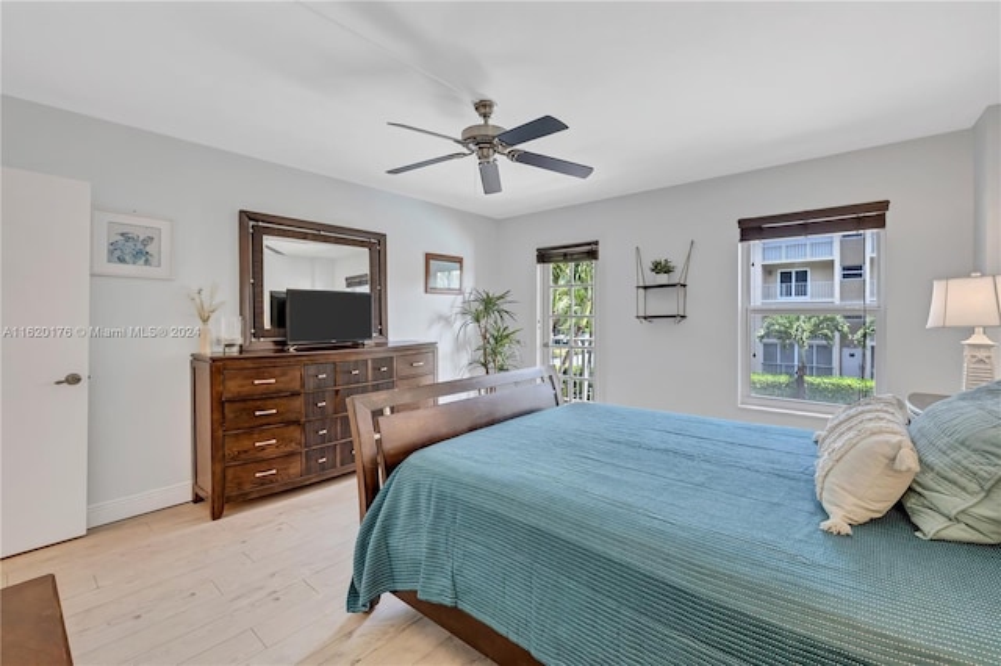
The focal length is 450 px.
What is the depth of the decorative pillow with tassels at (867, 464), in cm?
124.8
